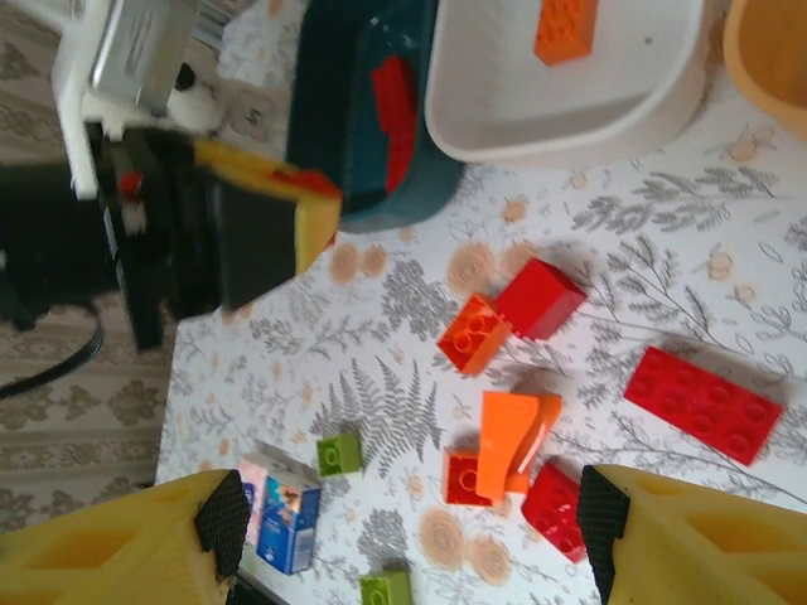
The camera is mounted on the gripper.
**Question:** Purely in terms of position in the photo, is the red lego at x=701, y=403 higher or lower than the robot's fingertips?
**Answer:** In the photo, the red lego at x=701, y=403 appears higher than the robot's fingertips.

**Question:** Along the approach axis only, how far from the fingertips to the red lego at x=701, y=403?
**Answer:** Roughly 12.3 cm ahead of the tips.

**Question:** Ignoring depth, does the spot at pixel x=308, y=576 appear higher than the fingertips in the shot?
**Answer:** No.

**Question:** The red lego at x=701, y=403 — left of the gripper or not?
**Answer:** no

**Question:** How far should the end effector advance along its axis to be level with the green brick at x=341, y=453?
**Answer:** That'd be 24.2 cm.

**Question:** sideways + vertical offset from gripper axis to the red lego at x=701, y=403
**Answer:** In the gripper's own frame, pointing the fingers straight at the red lego at x=701, y=403 calls for a shift of 14.2 cm to the right and 7.3 cm down.

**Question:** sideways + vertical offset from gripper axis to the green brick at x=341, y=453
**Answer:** You'd move 5.3 cm to the left and 20.9 cm down.

